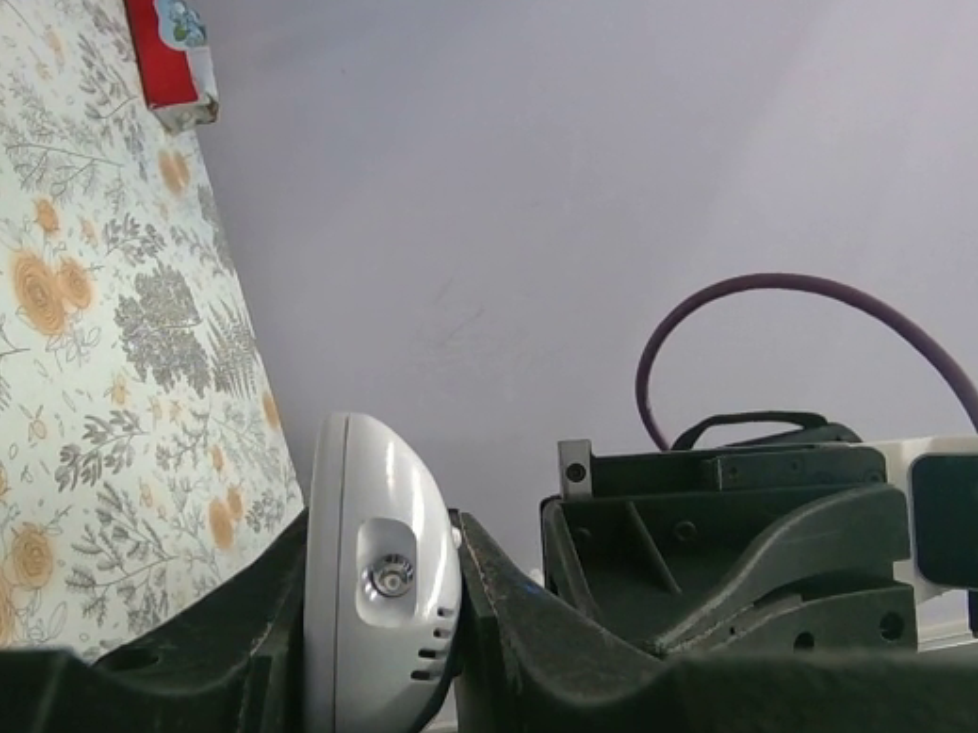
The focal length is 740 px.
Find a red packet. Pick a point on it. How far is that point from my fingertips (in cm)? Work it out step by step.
Where the fingertips would meet: pixel (393, 524), depth ≈ 14.9 cm
Red packet: pixel (164, 21), depth ≈ 61.6 cm
Ahead = object depth - fingertip depth = 61.6 - 14.9 = 46.7 cm
Right of the fingertips ≈ -19.6 cm
Down from the fingertips ≈ -36.6 cm
Straight-line distance = √(ahead² + right² + down²) = √(46.7² + (-19.6)² + (-36.6)²) = 62.5 cm
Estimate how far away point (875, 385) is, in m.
0.746
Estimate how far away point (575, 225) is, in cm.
75.1
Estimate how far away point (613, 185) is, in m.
0.740
